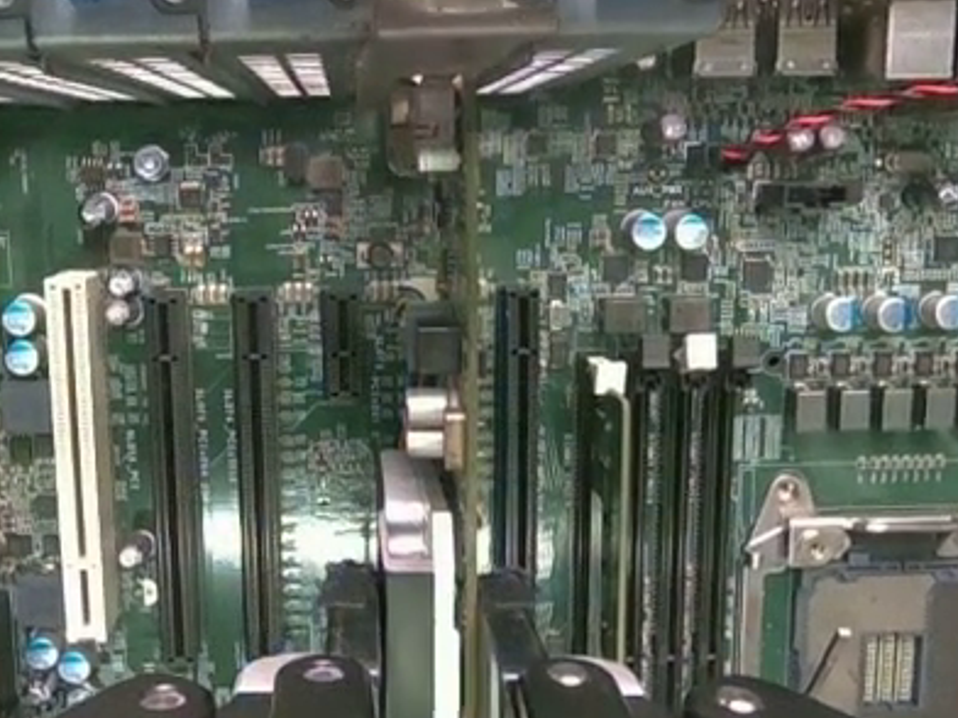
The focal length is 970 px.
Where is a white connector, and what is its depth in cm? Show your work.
Location: (72, 294)
Edges: (73, 271), (92, 637)
Span in the image = sqrt((92 - 73)^2 + (637 - 271)^2) = 366 px
True span ≈ 8.6 cm
Distance = focal length * true span / span in the image = 970 * 8.6 / 366 = 22.8 cm
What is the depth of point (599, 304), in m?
0.229
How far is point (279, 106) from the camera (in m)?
0.222
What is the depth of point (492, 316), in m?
0.227
